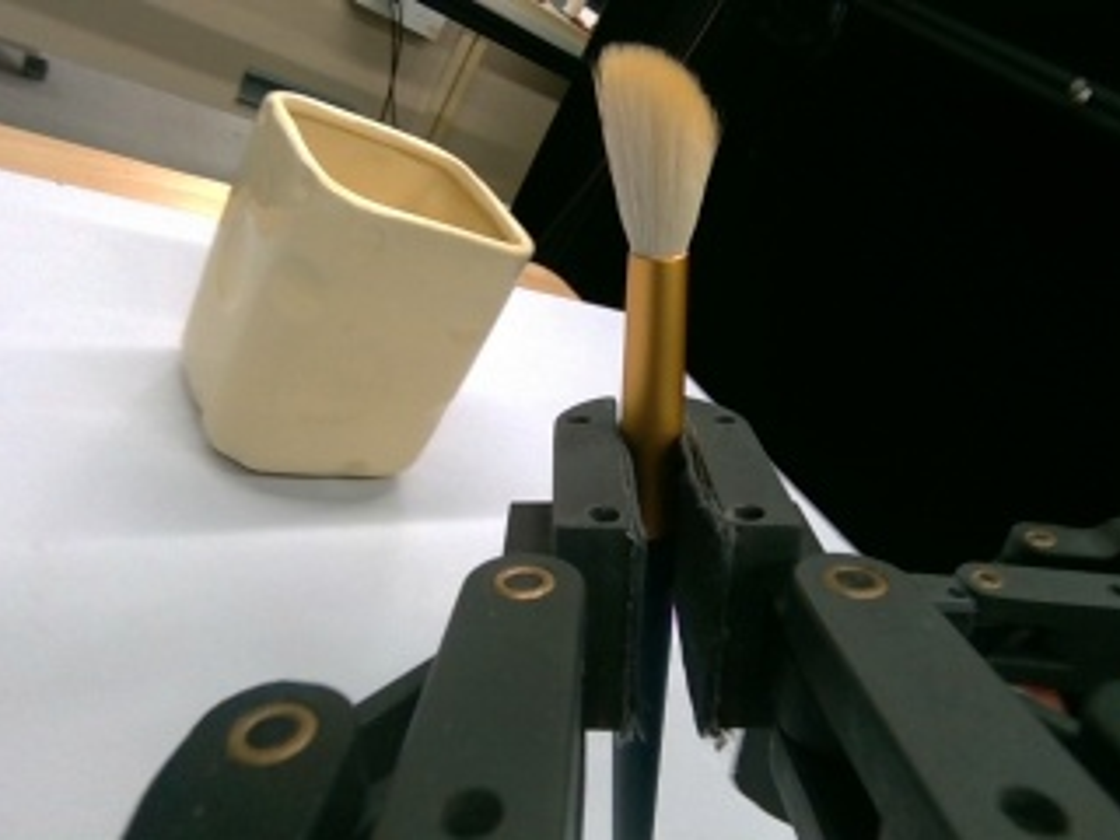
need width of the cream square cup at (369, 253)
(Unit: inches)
4 inches

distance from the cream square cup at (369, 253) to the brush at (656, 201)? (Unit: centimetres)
15 centimetres

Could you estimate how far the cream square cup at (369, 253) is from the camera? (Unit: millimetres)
216 millimetres

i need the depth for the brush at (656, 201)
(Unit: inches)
3 inches

